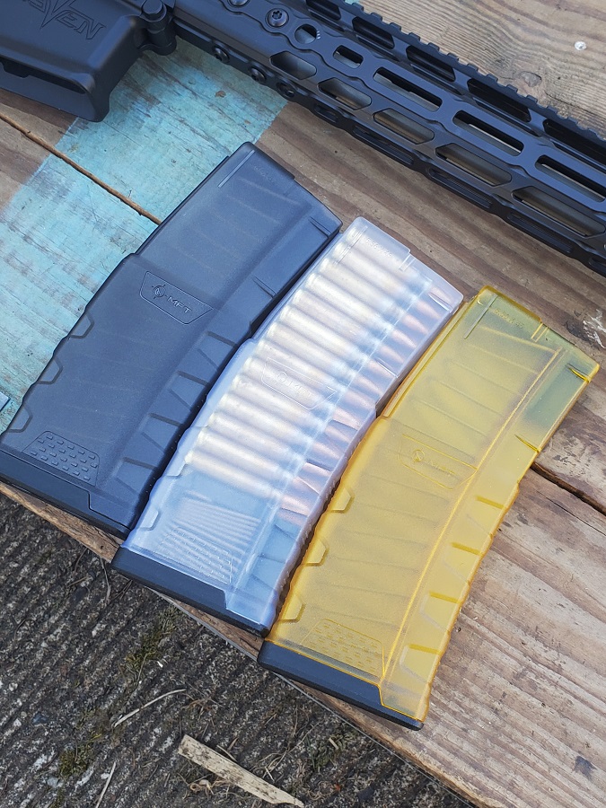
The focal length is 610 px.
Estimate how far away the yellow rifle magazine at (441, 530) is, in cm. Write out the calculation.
Endpoints: (526, 309), (334, 697)
Physical size ≈ 18.8 cm
Apparent size = √((526 - 334)² + (697 - 309)²) = 433 px
Distance = focal length · physical size / apparent size = 610 · 18.8 / 433 = 26.5 cm
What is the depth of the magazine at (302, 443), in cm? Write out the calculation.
Endpoints: (396, 241), (185, 602)
Physical size ≈ 18.7 cm
Apparent size = √((396 - 185)² + (602 - 241)²) = 418 px
Distance = focal length · physical size / apparent size = 610 · 18.7 / 418 = 27.3 cm
